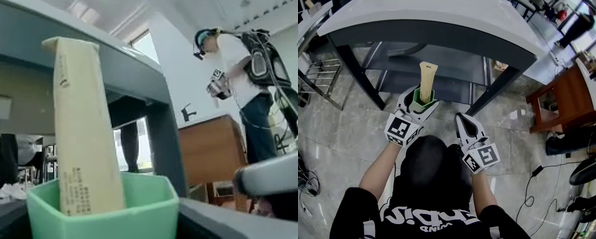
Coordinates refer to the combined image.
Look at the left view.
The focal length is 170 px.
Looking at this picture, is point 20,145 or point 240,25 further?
point 240,25

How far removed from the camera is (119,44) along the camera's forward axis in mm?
290

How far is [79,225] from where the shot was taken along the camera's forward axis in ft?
0.200

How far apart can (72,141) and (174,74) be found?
4.397 metres

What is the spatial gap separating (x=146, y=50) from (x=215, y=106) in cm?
286.4

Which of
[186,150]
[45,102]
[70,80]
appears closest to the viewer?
[70,80]

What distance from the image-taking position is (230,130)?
96.8 cm

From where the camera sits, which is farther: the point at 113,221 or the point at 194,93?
the point at 194,93

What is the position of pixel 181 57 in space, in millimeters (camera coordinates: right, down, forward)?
(837, -1529, 4201)

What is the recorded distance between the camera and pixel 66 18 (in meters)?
0.200

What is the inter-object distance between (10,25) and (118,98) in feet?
1.173

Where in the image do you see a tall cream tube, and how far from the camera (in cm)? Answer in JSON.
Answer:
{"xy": [83, 136], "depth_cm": 9.6}

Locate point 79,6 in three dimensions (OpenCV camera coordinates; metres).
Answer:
(-1.901, -3.429, 4.215)

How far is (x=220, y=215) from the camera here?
0.273ft

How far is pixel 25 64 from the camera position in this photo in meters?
0.146

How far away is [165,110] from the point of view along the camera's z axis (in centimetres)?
38.9

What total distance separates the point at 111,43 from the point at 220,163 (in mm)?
937

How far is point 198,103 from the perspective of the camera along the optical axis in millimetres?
3924
